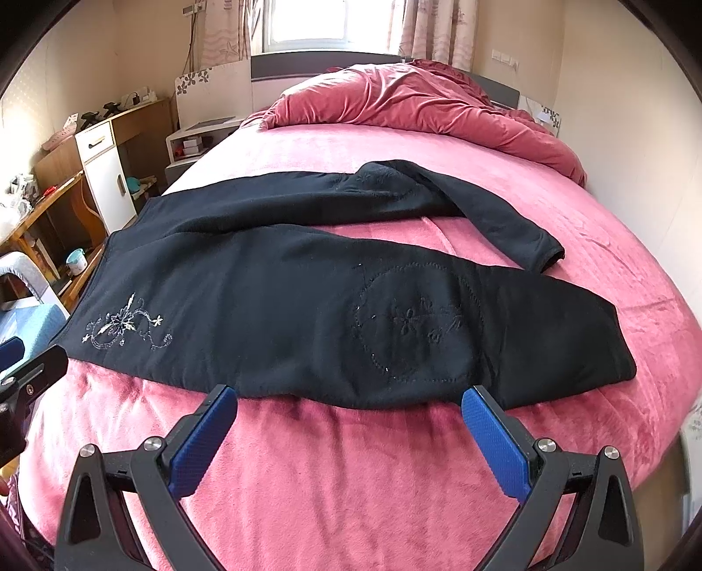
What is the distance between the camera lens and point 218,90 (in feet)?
3.690

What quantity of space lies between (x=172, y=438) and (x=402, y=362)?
183 mm

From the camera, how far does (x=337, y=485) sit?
16.1cm

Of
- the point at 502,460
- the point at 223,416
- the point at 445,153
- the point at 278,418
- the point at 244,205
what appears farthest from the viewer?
the point at 445,153

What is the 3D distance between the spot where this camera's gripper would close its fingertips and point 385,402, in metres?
0.081

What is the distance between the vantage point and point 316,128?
0.782 metres

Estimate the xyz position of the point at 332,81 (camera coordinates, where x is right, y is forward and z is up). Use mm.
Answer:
(-65, 782, 860)

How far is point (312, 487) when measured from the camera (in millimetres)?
158

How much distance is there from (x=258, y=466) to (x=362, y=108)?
1.067m

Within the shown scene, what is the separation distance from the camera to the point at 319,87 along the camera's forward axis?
77.1 cm

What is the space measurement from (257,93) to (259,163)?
1213 millimetres

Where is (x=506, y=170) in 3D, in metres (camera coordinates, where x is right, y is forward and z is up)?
(0.489, 0.664, 0.419)

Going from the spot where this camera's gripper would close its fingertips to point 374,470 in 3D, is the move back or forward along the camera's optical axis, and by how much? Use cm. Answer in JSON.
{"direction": "forward", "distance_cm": 4.0}

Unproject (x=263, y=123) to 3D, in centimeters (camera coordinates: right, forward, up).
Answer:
(-32.8, 82.9, 69.2)

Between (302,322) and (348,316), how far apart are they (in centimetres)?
4.1

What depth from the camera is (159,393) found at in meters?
0.189

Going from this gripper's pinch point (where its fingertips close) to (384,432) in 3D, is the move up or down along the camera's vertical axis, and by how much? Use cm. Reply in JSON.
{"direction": "down", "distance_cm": 6.1}

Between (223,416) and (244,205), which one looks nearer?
(223,416)

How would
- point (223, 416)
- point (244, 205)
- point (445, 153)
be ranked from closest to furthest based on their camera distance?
point (223, 416)
point (244, 205)
point (445, 153)

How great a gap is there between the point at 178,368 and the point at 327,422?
137mm

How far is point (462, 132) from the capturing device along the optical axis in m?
0.846

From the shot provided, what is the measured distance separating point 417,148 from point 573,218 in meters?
0.480

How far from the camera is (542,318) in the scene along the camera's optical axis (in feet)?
0.798

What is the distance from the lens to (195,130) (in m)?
1.146

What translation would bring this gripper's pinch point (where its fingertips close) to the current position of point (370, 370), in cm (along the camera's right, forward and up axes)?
(1.6, 8.5, -1.6)

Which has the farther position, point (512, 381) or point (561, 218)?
point (561, 218)

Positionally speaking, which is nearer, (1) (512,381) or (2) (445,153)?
(1) (512,381)
